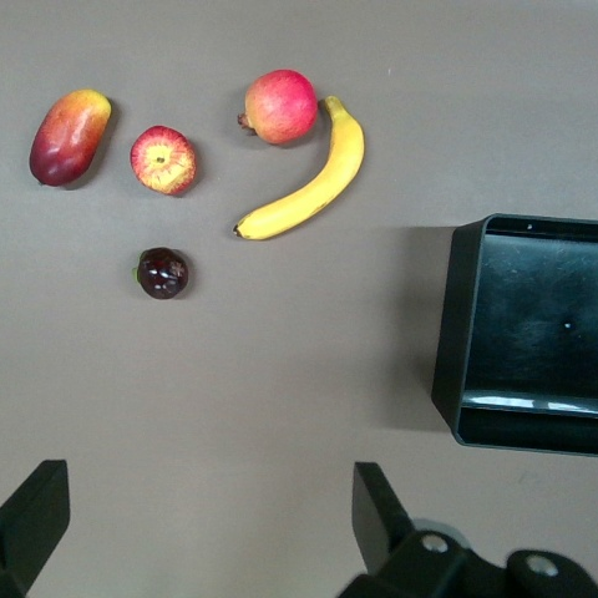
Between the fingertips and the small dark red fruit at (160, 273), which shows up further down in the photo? The fingertips are further down in the photo.
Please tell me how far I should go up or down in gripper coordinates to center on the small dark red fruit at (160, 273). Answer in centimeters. Move the gripper 6.3cm up.
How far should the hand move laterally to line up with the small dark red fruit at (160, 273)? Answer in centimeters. Something like 8.2cm to the left.
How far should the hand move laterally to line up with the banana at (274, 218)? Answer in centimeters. Something like 4.8cm to the right.
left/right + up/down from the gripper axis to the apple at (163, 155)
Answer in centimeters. You'd move 7.3cm to the left and 19.1cm up.
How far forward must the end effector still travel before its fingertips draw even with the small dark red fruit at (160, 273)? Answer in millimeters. Around 391mm to go.
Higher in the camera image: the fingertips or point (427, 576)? In the camera image, the fingertips appear higher than point (427, 576).
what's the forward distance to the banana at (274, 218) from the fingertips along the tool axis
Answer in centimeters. 39.9cm.
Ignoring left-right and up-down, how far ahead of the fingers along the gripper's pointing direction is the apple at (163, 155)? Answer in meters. 0.373m ahead.
